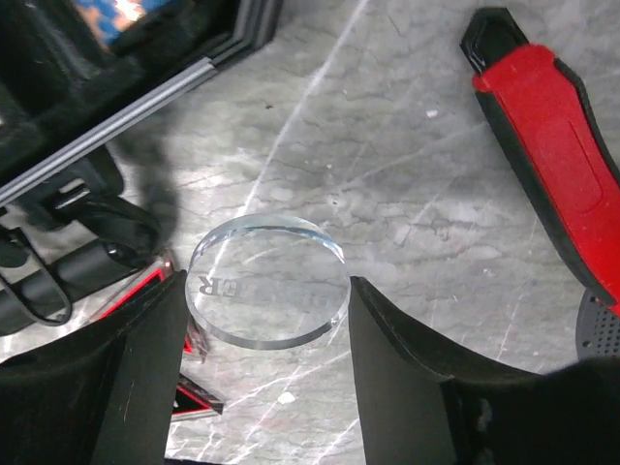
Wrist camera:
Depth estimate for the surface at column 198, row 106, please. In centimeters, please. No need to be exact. 18 centimeters
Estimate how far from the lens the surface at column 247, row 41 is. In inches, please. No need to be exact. 5 inches
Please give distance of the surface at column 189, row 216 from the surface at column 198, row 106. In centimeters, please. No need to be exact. 5 centimeters
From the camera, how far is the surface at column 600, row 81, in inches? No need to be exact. 7 inches
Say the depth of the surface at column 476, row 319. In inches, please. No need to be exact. 9 inches
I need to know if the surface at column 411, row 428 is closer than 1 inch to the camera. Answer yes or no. No
